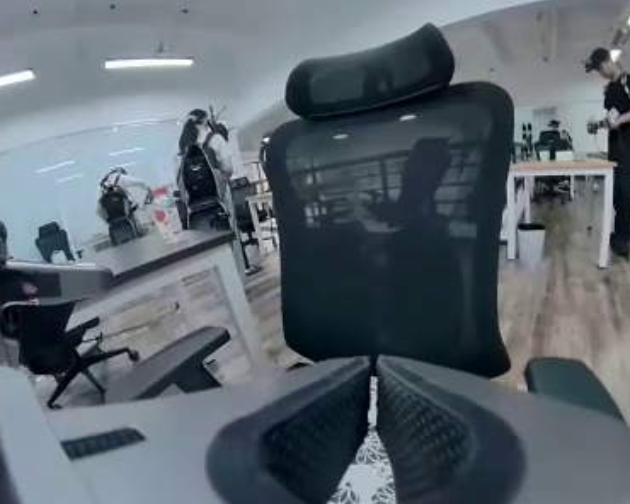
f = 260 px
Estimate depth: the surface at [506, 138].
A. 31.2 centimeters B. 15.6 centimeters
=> A
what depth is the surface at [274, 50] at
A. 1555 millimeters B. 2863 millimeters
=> B
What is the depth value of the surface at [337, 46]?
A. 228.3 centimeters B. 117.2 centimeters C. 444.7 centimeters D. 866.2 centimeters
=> A
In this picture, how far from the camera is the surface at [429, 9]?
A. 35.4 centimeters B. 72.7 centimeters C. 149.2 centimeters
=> C
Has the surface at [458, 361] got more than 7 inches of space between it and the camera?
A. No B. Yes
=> B
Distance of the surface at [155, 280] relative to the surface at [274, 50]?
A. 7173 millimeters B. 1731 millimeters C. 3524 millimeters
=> C
